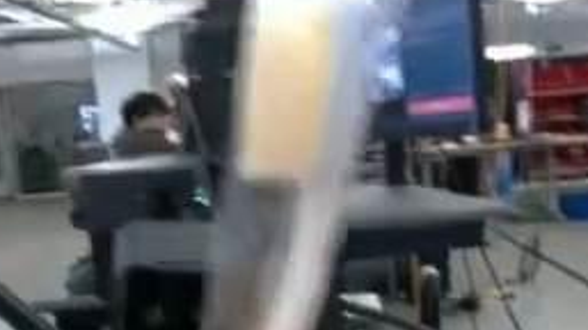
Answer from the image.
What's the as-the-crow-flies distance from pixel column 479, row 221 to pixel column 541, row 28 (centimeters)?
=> 484.6 cm.
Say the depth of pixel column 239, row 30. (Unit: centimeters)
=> 47.7 cm.
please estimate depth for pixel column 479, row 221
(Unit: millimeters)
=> 1189 mm.
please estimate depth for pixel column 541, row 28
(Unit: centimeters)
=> 566.6 cm.
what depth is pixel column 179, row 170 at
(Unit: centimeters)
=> 33.4 cm.
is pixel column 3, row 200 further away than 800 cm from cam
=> Nope.
